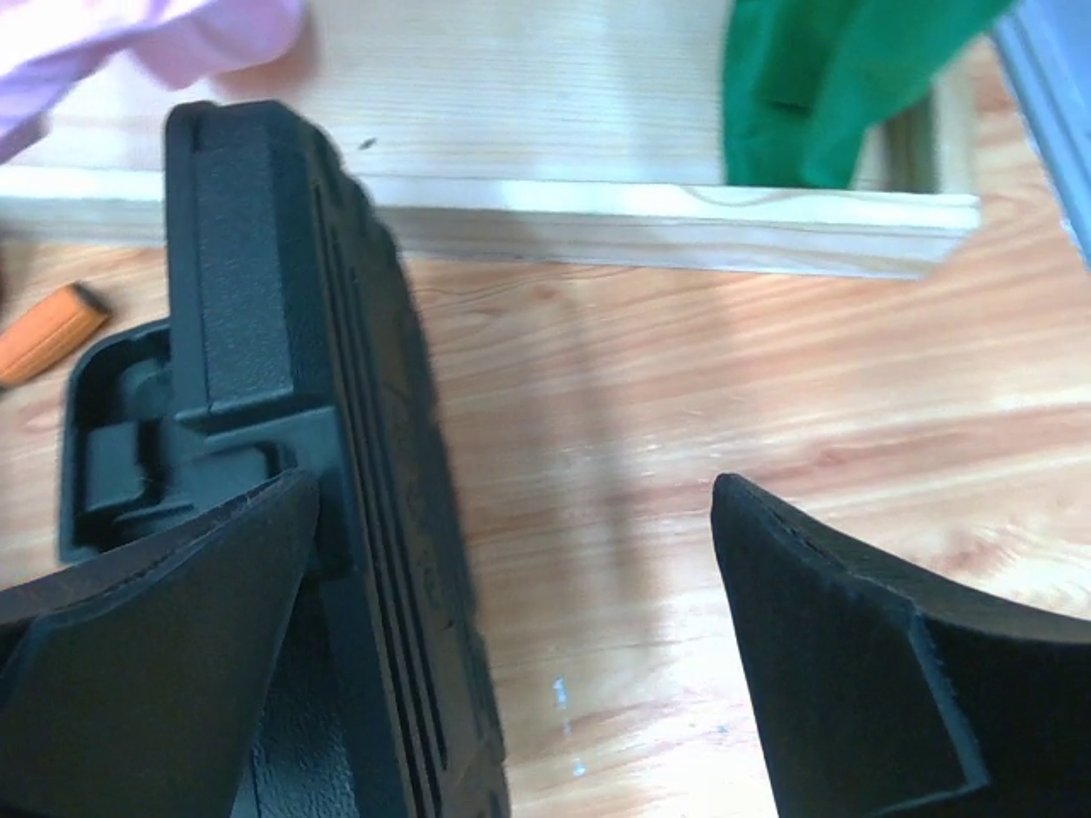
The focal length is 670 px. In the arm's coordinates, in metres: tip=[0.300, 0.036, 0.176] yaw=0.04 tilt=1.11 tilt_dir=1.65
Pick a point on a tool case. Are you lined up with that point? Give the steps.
Tool case: pixel (285, 362)
Spot straight below the gripper: (552, 532)
Offset right in the image: about -0.051 m
Offset up in the image: about 0.029 m
Image right, in the arm's axes = (cos(yaw), sin(yaw)) = (cos(0.04), sin(0.04)) = (0.999, 0.040)
Image up, in the arm's axes = (-sin(yaw), cos(yaw)) = (-0.040, 0.999)
Move = offset right * image right + offset up * image up = -0.051 * (0.999, 0.040) + 0.029 * (-0.040, 0.999) = (-0.052, 0.027) m
Target = tip + move = (0.300, 0.036) + (-0.052, 0.027) = (0.248, 0.063) m
Distance to move = sqrt((-0.052)^2 + 0.027^2) = 0.059 m
Lined up (within 0.02 m)? 0.059 >= 0.02, so no
